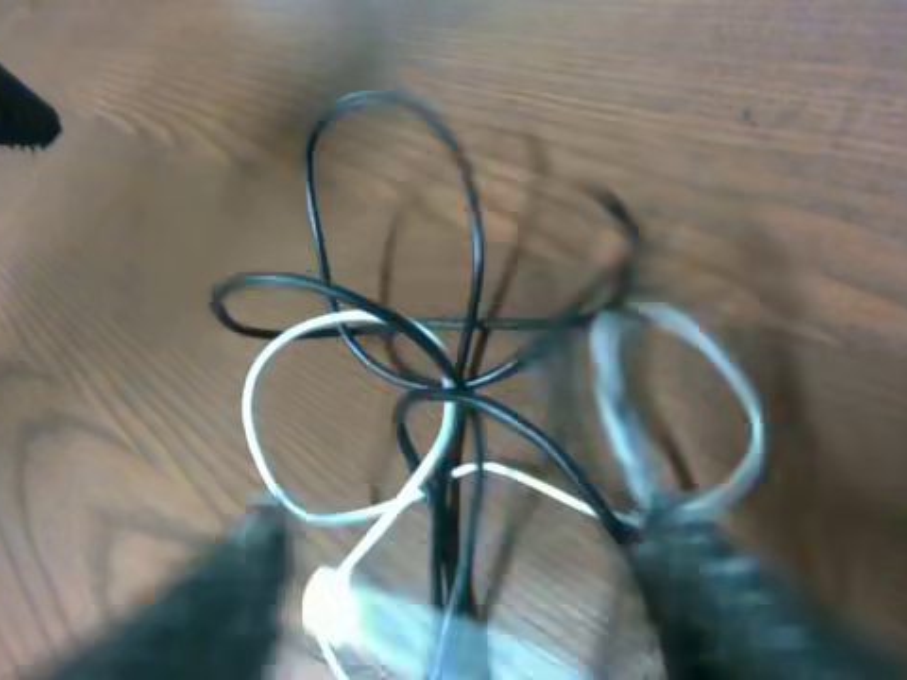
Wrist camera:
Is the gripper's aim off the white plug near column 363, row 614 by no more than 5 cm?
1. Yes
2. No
2
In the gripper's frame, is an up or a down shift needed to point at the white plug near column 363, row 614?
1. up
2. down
2
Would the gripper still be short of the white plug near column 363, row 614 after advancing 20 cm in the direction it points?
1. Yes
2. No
2
